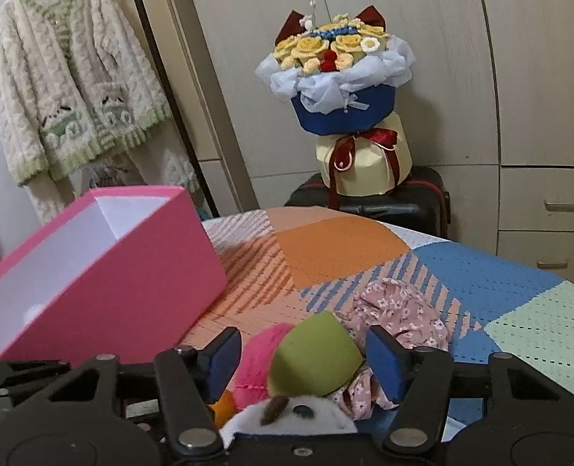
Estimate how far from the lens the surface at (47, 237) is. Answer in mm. Approximately 360 mm
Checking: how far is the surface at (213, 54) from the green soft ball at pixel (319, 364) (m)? Approximately 0.929 m
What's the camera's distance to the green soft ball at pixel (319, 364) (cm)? Approximately 16.1 cm
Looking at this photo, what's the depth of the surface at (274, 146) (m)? Approximately 0.973 m
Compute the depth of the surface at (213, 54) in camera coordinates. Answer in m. Approximately 0.877 m
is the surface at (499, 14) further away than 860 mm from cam No
